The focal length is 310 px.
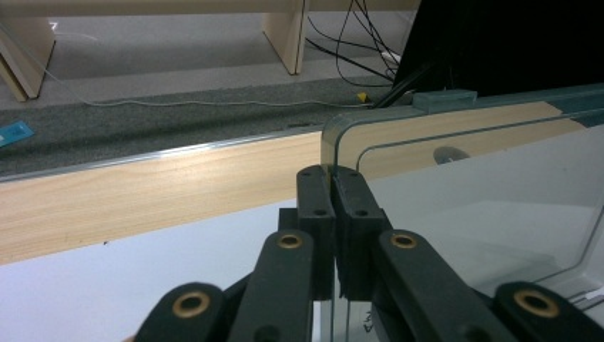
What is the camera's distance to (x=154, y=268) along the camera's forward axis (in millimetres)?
211

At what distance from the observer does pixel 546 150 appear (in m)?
0.186

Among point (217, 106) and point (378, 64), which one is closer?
point (217, 106)

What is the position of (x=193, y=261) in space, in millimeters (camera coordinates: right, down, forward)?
(-77, 64, 218)

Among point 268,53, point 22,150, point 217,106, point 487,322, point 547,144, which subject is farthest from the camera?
point 268,53

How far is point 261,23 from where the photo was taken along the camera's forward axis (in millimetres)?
2046

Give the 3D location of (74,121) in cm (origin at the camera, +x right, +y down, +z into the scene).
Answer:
(-91.9, -20.0, 124.1)

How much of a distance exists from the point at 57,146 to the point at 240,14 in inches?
59.53

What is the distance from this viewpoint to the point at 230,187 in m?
0.294

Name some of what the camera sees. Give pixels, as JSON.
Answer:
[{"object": "lid", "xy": [485, 214]}]

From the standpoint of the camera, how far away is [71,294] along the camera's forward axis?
0.634ft

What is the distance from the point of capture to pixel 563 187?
196 millimetres

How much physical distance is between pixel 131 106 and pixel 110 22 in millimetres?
884

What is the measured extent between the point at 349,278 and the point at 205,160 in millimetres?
260

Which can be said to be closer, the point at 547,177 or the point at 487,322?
the point at 487,322

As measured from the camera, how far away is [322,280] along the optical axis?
0.266 ft

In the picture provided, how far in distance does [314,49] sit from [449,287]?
204.9 centimetres

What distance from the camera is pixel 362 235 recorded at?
0.078m
